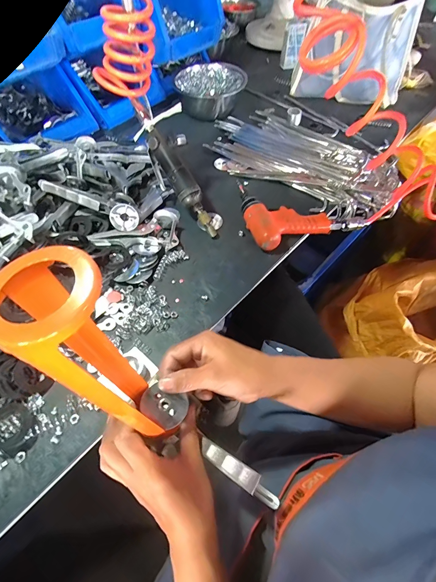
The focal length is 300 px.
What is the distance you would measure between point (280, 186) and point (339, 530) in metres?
0.565

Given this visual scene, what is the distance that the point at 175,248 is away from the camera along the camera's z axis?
515mm

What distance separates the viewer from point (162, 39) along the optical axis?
2.234ft

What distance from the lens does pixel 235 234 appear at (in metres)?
0.541

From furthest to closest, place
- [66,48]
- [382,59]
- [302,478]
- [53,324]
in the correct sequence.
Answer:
[382,59], [66,48], [302,478], [53,324]

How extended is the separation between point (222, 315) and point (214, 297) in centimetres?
3.2

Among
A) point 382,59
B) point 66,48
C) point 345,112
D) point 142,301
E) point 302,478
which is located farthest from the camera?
point 345,112

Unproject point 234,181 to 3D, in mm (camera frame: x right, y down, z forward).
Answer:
(34, -220, 598)

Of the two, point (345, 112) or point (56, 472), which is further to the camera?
point (345, 112)

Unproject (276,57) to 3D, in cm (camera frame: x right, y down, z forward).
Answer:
(19.0, -75.6, 97.0)

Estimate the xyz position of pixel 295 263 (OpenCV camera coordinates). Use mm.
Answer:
(274, -98, 1065)

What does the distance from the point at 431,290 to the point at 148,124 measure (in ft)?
2.481

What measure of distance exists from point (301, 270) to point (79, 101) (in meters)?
0.808

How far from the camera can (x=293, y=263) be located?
3.504 ft

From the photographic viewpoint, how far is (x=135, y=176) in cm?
60.3

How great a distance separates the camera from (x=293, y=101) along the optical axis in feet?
2.654

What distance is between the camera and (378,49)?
0.680 m

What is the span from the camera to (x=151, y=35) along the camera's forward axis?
42.9cm

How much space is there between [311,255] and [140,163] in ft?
2.191

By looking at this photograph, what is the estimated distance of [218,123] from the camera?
75.6 centimetres

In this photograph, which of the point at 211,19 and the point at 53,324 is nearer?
the point at 53,324

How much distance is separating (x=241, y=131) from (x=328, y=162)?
0.241m

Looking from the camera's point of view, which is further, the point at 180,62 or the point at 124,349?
the point at 180,62
